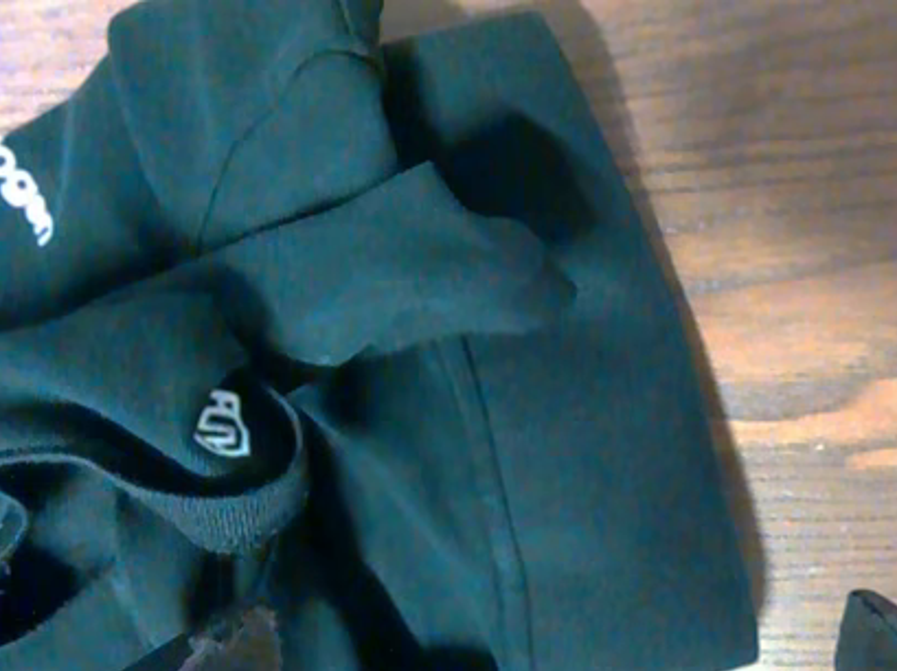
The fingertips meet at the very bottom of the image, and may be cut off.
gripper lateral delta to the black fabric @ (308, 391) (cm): left: 7
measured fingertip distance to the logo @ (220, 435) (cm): 11
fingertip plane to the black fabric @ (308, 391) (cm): 11
